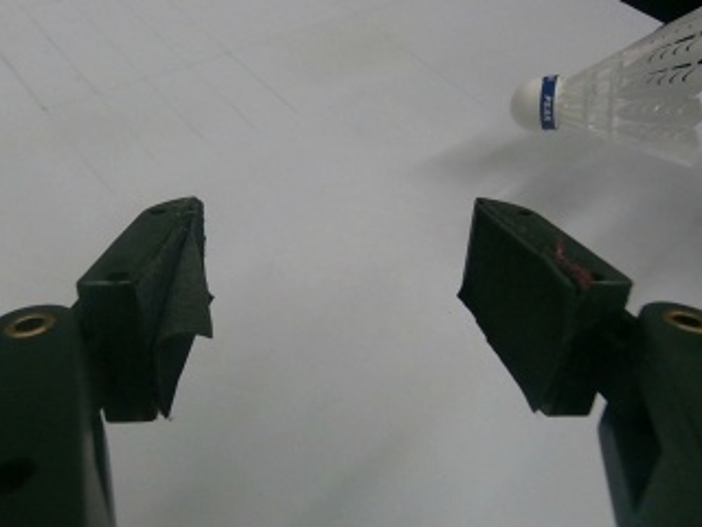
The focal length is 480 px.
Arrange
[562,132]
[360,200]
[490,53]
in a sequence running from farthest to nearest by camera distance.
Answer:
[490,53] > [562,132] > [360,200]

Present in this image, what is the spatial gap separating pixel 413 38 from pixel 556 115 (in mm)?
177

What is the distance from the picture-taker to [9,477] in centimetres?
4.9

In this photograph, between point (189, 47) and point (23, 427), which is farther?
point (189, 47)

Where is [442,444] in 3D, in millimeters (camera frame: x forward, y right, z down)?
(191, 35, 71)

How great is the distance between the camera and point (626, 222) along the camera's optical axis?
29.8 centimetres

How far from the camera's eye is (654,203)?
315mm

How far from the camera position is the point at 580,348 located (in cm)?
8.2

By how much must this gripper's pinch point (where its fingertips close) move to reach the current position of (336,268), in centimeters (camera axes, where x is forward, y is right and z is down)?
(12.1, -0.4, 0.7)

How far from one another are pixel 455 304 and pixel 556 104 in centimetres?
10.7

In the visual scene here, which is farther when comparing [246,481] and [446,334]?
[446,334]

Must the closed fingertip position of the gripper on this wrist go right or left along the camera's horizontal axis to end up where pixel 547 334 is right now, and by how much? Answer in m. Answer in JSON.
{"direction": "right", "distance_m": 0.038}

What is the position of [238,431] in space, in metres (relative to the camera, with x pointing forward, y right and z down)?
(0.174, -0.042, 0.063)

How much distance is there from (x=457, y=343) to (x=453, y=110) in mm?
177

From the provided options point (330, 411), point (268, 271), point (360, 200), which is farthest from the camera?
point (360, 200)

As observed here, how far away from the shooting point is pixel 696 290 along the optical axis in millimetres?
276

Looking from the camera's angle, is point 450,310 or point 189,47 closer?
point 450,310

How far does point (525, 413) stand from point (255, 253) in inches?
5.43

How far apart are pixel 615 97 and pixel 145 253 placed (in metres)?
0.224

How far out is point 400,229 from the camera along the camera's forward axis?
253 millimetres

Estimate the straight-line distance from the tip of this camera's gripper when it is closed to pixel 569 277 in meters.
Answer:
0.048

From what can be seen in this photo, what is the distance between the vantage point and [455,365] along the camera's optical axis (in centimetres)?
21.3

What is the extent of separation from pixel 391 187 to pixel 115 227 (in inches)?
5.74

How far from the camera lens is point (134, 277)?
73mm

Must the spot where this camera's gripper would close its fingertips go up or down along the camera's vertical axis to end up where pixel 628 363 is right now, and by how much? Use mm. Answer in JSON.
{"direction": "down", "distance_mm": 20}

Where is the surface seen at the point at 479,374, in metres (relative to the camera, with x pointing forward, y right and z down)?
(0.213, 0.056, 0.049)

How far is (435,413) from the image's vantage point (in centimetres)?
19.8
